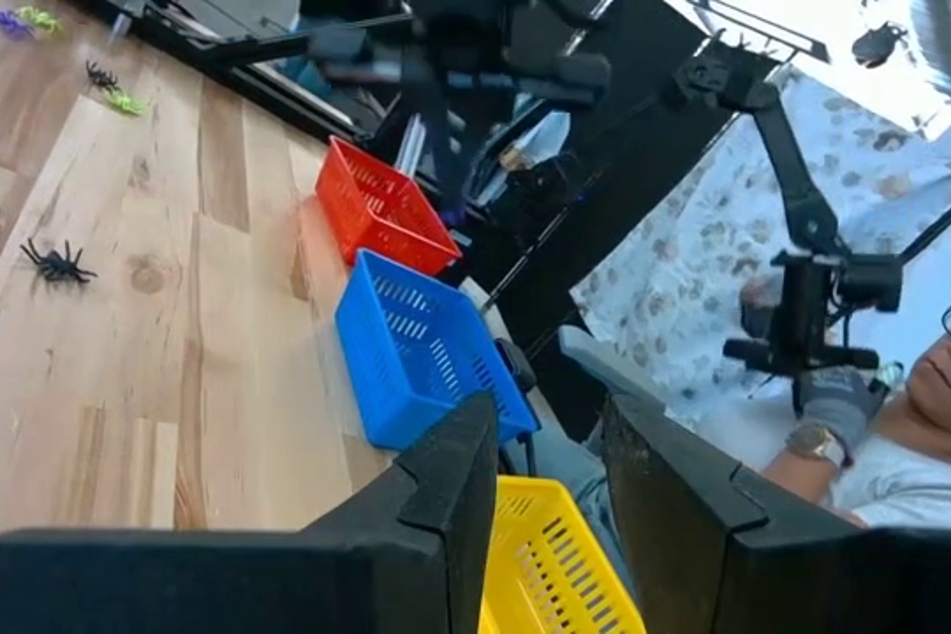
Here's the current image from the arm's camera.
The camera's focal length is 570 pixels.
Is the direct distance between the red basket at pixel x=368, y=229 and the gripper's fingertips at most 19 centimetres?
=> no
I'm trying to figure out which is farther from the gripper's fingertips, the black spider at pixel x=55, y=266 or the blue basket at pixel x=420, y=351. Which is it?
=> the blue basket
